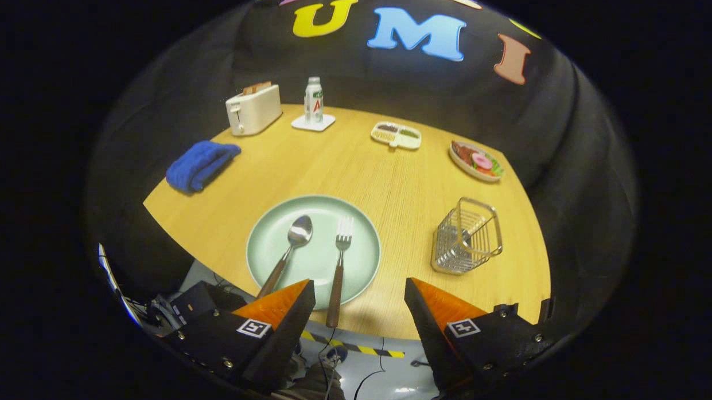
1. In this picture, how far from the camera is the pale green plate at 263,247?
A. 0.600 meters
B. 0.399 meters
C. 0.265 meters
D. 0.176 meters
C
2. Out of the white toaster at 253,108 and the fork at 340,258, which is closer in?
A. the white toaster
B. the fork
B
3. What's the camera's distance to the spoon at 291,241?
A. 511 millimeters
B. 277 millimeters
B
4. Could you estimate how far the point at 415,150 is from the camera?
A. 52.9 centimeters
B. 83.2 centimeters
A
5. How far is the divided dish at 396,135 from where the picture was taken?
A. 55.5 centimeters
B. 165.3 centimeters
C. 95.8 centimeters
A
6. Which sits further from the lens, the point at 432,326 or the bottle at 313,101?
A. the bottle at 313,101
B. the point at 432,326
A
